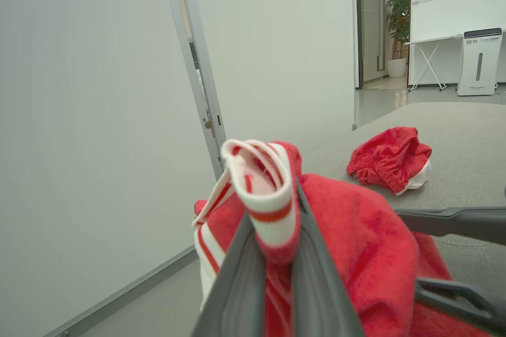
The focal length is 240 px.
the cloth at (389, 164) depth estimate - 1.5 ft
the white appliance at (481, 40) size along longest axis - 2.3 ft
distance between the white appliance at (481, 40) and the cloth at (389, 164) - 10.3 ft
